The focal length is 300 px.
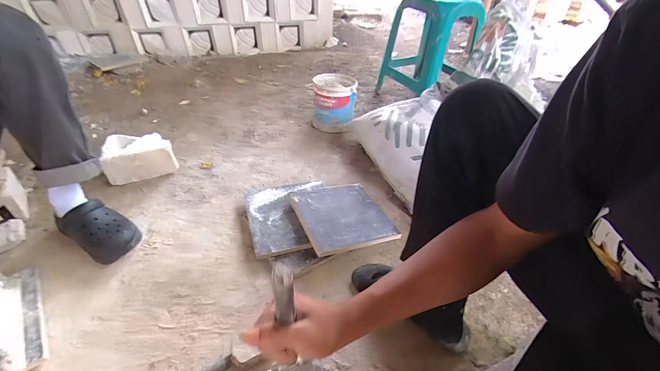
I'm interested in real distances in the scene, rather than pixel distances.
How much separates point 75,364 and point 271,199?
537mm

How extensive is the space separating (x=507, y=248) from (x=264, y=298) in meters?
0.520

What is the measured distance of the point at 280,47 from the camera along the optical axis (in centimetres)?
204.8

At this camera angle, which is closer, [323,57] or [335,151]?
[335,151]

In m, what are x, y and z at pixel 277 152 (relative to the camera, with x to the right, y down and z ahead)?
(-0.196, -0.124, 1.133)

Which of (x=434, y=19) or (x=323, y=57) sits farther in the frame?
(x=323, y=57)

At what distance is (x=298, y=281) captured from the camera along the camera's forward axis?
0.705 meters

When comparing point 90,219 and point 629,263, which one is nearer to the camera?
point 629,263

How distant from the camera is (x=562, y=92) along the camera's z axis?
280 mm

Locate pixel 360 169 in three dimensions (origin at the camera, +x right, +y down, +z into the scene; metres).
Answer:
(0.109, -0.056, 1.065)

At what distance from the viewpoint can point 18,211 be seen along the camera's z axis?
0.807m

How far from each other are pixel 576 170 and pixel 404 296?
222 millimetres

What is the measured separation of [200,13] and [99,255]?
1.565 metres

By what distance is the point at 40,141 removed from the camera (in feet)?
1.999

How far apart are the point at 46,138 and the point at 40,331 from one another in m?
0.380

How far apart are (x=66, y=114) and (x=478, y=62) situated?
1017 millimetres

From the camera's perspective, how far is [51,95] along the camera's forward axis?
23.33 inches

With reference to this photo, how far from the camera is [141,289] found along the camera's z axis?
0.686 m

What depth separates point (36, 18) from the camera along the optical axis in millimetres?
1541

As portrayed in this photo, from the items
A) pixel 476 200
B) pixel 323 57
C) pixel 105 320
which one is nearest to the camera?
pixel 476 200

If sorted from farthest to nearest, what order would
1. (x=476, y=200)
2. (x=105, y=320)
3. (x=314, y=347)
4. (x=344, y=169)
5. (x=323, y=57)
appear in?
(x=323, y=57) > (x=344, y=169) > (x=105, y=320) > (x=476, y=200) > (x=314, y=347)

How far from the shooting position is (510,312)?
27.04 inches

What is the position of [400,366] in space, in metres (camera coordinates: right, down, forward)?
(0.139, 0.359, 0.600)
